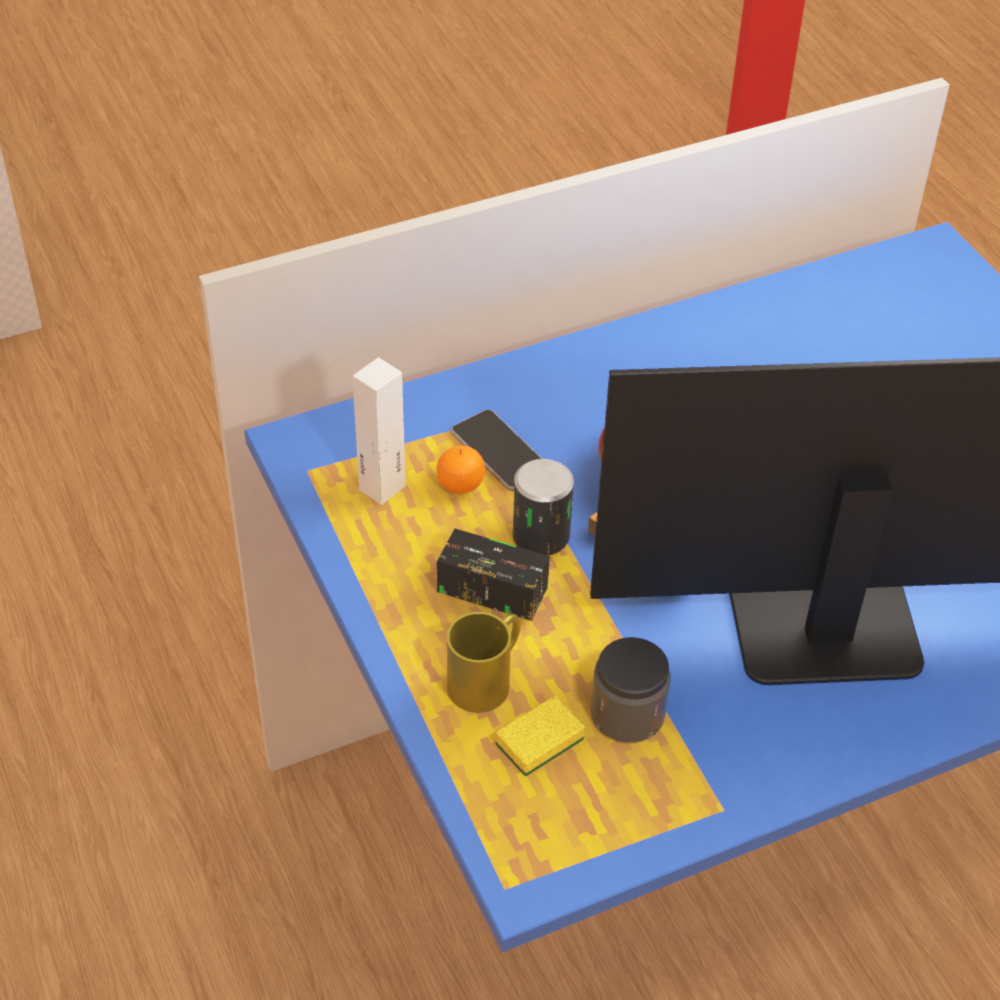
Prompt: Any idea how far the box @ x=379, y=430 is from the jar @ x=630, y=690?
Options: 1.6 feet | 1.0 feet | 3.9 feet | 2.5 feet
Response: 1.6 feet

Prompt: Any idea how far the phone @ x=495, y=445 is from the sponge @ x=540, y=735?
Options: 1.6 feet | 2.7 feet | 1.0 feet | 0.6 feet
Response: 1.6 feet

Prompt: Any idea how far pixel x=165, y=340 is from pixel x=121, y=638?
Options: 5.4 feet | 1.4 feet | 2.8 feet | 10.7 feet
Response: 2.8 feet

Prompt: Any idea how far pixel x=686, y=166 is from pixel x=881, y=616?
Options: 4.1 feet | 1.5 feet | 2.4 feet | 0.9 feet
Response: 2.4 feet

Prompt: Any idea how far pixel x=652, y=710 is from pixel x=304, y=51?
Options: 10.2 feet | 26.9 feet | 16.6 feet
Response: 10.2 feet

